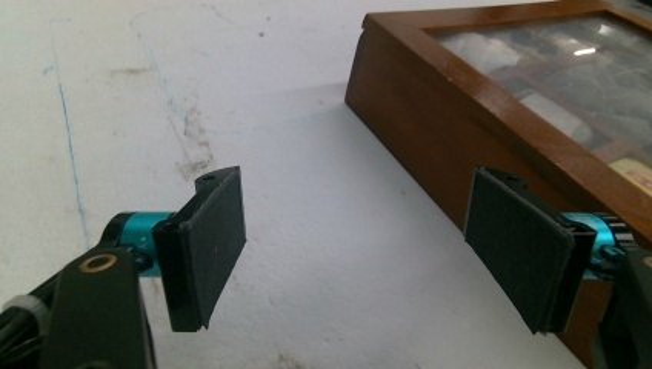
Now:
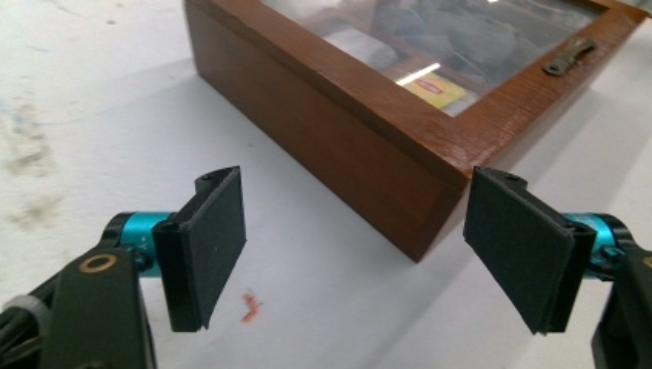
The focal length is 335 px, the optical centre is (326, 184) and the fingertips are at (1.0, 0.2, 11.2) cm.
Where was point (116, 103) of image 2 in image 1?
[269, 120]
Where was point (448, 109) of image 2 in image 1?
out of view
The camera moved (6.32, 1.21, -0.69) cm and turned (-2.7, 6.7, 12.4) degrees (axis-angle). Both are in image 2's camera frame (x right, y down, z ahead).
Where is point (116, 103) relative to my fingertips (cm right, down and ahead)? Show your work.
Same point in image 1: (269, 120)
Lens distortion: small
Corrected for the turn = (269, 120) rotated by (2.7, -6.7, -12.4) degrees = (212, 120)
Shift in x = 212 - 116 = 96 px
Pixels from centre = 212 - 326 = -114 px
Depth = (focal length * move right - pixels from centre * move ahead) / shift = (335 * 6.32 - (-114) * (-0.69)) / 96 = (2117.2 - 78.66) / 96 = 2038.54 / 96 = 21.2 cm
Right of the camera = (x - centre x) * depth / focal length = (116 - 326) * 21.2 / 335 = -13.3 cm
Down from the camera = (y - centre y) * depth / focal length = (103 - 184) * 21.2 / 335 = -5.1 cm
Offset = (right, down, depth) - fingertips = (-13.3, -5.1, 21.2) - (1.0, 0.2, 11.2) = (-14.3, -5.3, 10.0) cm
Would closing now pinch that exact spot? no
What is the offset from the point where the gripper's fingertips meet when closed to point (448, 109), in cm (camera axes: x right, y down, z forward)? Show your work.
Same point in image 1: out of view, so can't triangulate
Estimated depth ≈ 14.5 cm
Right of the camera = (x - centre x) * depth / focal length = (448 - 326) * 14.5 / 335 = 5.3 cm
Down from the camera = (y - centre y) * depth / focal length = (109 - 184) * 14.5 / 335 = -3.2 cm
Offset = (right, down, depth) - fingertips = (5.3, -3.2, 14.5) - (1.0, 0.2, 11.2) = (4.3, -3.4, 3.3) cm
Would closing now pinch that exact spot? no
